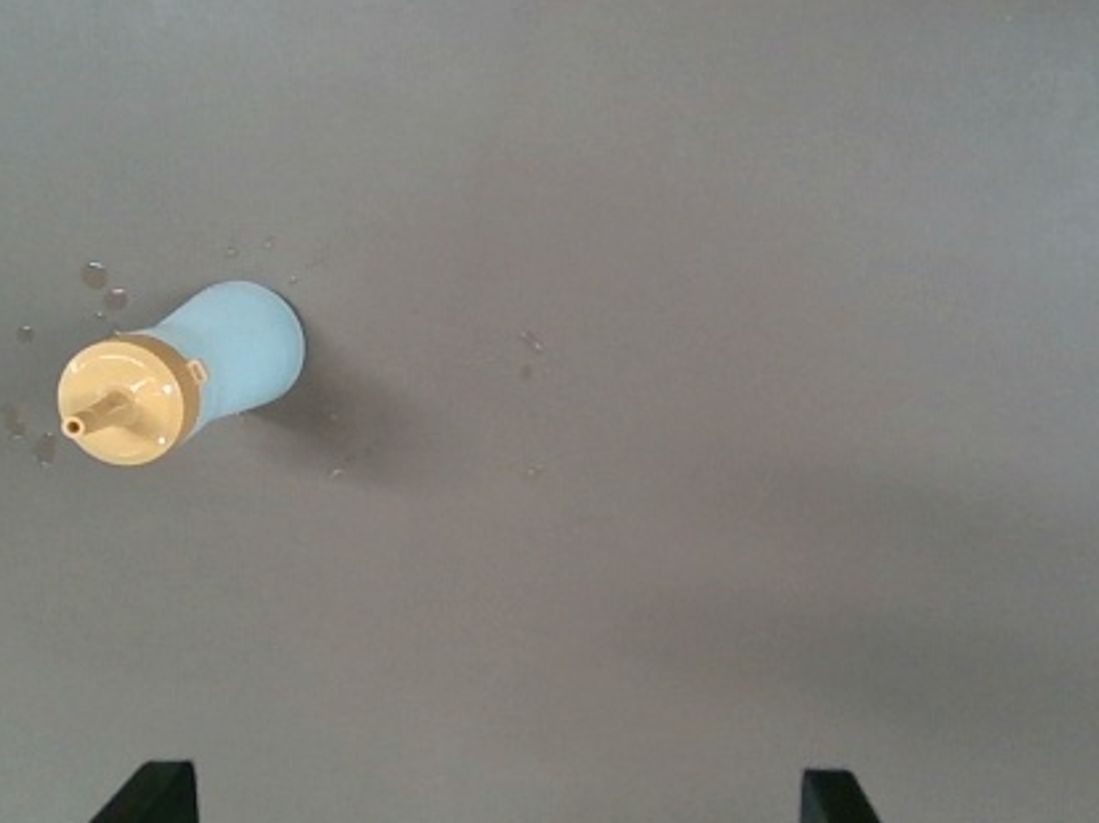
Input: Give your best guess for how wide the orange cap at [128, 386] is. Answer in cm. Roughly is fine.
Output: 6 centimeters
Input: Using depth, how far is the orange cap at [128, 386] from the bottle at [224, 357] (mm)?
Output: 59 millimeters
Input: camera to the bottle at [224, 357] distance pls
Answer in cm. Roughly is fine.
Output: 47 centimeters
